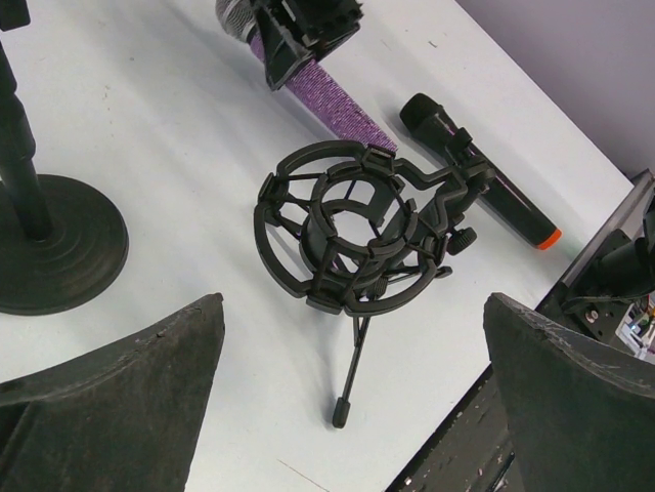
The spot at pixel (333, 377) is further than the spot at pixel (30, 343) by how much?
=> About 6 cm
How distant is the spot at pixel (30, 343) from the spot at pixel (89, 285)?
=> About 5 cm
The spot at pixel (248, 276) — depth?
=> About 38 cm
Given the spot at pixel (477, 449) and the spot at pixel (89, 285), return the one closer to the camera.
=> The spot at pixel (89, 285)
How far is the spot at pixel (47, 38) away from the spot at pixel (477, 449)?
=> About 54 cm
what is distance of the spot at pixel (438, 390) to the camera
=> About 39 cm
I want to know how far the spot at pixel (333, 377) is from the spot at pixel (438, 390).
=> About 10 cm
